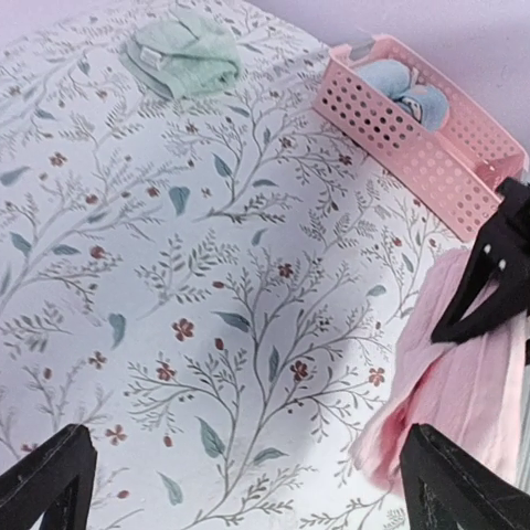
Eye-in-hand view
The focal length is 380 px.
**Question:** Left of the end effector or right of it, where's the pink towel seen at (460,387)?
**Answer:** right

**Question:** Quick check: fingertips to the pink towel seen at (460,387), along the approach axis, how far, in inches? Number only.
**Answer:** 1.9

**Question:** Break down the path from the hand to the sage green towel seen at (186,55) into its three gripper-frame parts. [inches] Number only. Use signs: + is left and up and forward.
**Answer:** +3.0, +5.3, +16.3

